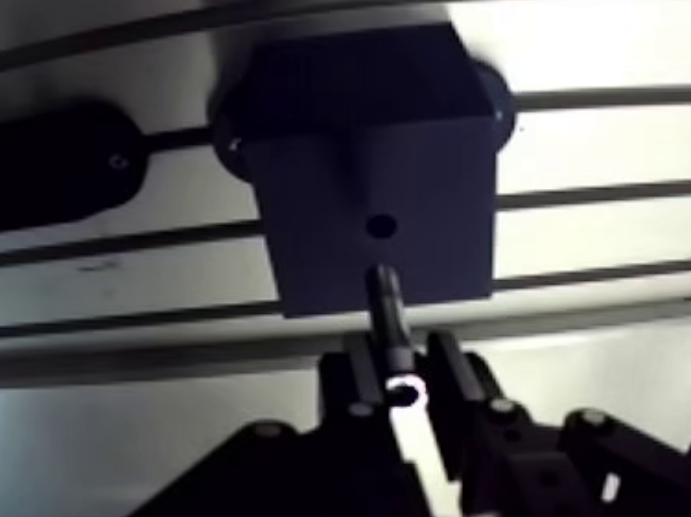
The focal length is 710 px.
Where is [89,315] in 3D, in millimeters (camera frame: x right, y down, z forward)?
(-130, 29, 343)

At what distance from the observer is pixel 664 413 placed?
15.81 inches

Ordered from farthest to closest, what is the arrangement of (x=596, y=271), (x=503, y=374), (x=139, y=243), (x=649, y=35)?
(x=503, y=374) > (x=596, y=271) > (x=139, y=243) > (x=649, y=35)

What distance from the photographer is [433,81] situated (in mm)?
217

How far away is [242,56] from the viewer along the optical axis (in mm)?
257

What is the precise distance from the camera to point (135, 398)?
368 millimetres

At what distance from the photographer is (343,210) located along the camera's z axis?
0.719 ft

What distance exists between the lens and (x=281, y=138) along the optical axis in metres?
0.201

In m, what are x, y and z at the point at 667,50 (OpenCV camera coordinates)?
(0.132, -0.085, 0.258)

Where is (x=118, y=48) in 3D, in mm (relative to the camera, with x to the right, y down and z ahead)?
(-85, -81, 251)

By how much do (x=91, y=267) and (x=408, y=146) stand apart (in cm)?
18.6

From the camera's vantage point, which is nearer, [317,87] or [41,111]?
[317,87]

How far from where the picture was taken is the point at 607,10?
0.811 ft

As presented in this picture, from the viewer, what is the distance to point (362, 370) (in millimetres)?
156

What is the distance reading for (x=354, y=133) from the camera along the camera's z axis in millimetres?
201

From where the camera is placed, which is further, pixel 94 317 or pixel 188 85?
pixel 94 317

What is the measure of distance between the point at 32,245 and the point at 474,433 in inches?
9.89

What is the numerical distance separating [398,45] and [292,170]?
6.8 centimetres

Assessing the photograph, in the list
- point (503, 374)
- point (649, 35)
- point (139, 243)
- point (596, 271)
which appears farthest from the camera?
point (503, 374)

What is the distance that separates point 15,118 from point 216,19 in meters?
0.095

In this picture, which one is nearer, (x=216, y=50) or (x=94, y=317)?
(x=216, y=50)

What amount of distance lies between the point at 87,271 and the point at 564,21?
24.0 centimetres

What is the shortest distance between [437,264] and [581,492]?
0.136 metres
